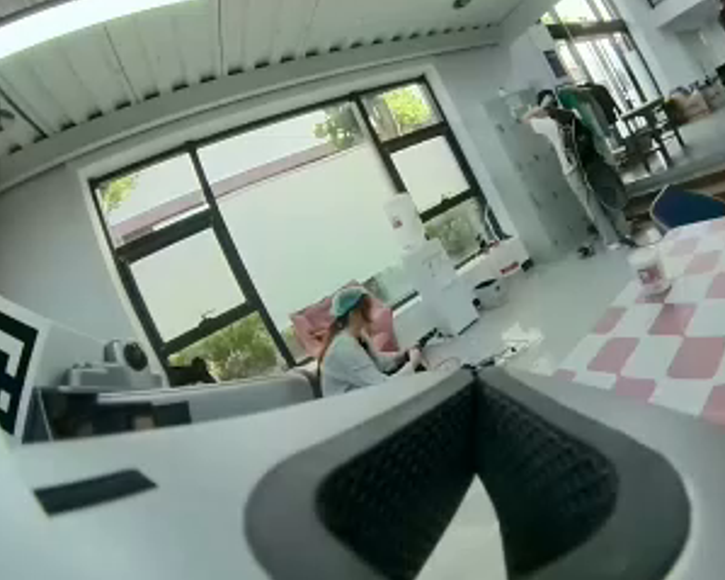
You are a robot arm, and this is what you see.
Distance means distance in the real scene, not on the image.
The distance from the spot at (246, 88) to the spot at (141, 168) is 3.9 ft.
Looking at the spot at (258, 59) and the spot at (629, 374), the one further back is the spot at (258, 59).
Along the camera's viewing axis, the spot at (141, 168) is 10.3 ft out.
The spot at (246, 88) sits 9.8 ft from the camera.
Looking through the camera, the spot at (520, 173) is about 10.6 ft away.
